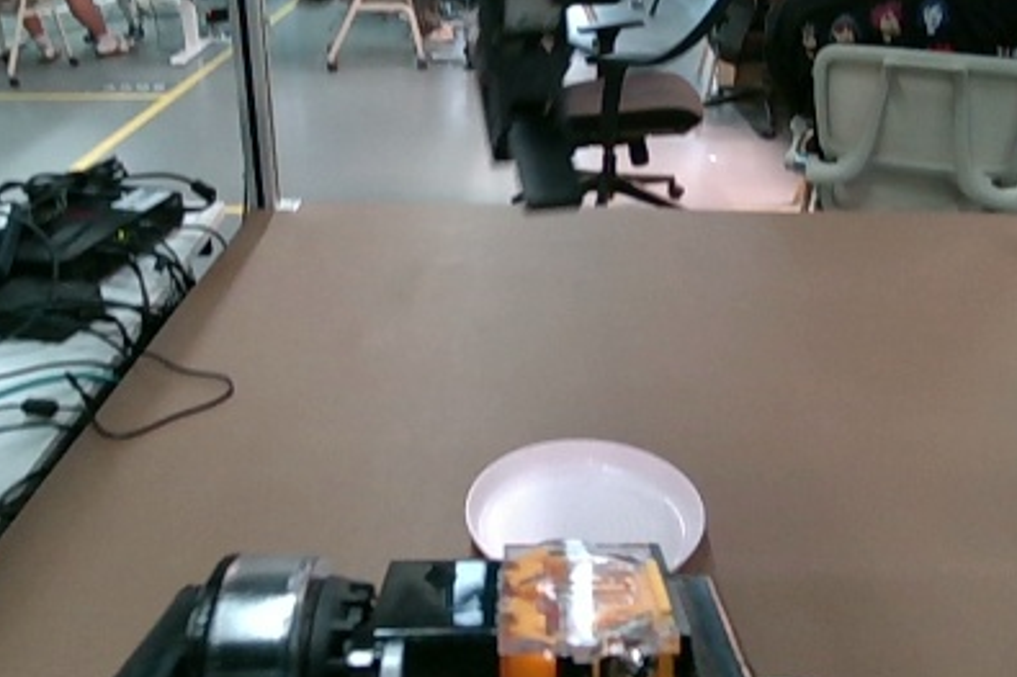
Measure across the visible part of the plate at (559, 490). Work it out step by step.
Real span ~ 18.7 cm
Edges: (470, 494), (701, 507)
Span in the image = sqrt((701 - 470)**2 + (507 - 494)**2) = 231 px
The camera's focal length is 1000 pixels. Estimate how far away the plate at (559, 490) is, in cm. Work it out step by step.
Distance = focal length * real span / span in the image = 1000 * 18.7 / 231 = 81.0 cm
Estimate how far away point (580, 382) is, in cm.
103.1
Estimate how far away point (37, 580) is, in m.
0.749
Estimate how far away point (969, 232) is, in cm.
143.1
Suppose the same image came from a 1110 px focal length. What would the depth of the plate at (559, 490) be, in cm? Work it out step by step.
Distance = focal length * real span / span in the image = 1110 * 18.7 / 231 = 89.9 cm
